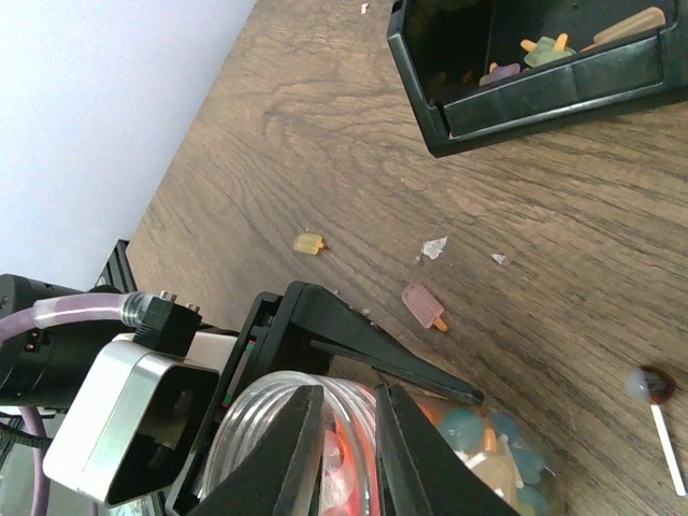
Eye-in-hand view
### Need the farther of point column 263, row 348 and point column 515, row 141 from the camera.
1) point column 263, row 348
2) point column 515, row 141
2

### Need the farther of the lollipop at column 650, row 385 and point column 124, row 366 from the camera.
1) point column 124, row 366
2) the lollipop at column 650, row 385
2

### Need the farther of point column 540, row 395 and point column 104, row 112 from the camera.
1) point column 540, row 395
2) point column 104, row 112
2

